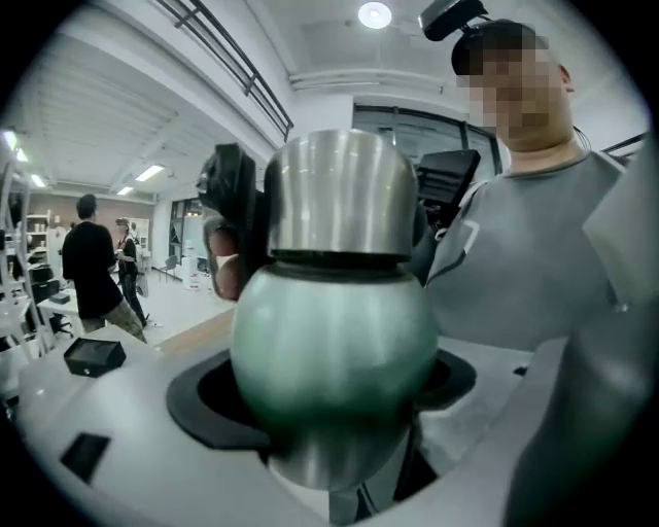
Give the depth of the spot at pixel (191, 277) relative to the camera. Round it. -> 11 ft.
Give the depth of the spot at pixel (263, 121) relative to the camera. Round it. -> 5 ft.
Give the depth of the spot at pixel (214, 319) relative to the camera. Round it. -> 7 ft.
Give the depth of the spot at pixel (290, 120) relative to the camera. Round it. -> 8 ft.
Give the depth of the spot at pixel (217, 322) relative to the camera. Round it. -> 7 ft.
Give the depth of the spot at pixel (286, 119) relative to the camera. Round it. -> 8 ft.
